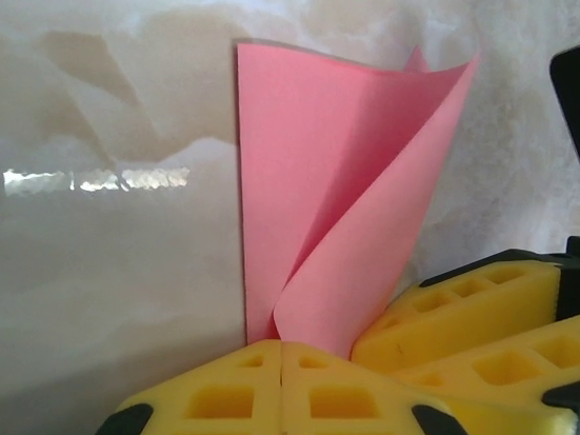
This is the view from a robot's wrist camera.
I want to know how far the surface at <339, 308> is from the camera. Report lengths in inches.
4.2 inches

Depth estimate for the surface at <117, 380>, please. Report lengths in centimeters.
7.2 centimeters

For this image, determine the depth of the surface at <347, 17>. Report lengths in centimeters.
10.4 centimeters

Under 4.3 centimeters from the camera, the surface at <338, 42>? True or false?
false

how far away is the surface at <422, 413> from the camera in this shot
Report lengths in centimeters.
6.2 centimeters

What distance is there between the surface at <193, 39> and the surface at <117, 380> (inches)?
2.5 inches

